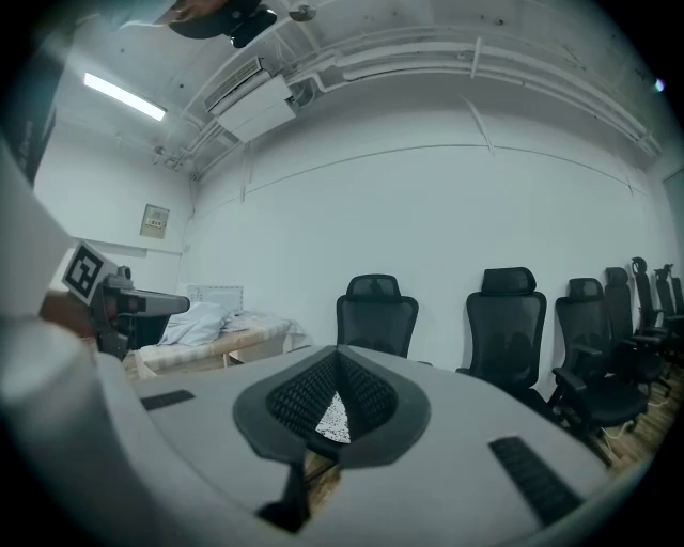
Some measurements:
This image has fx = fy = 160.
Point (341, 266) vs point (265, 135): is the first one nearer the camera?
yes
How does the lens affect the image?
Strong fisheye distortion with dark corners.
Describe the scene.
A wide fisheye view shows a room with pale walls and a row of black office chairs along one side. A bed-like piece of furniture with rumpled light bedding stands to the left, and pipes run along the ceiling. Part of a grey and black gripper fills the foreground.
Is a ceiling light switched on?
Yes, at the upper left.
From the viewpoint of this shot, is the chair at pixel (377, 313) under 70 cm away?
no
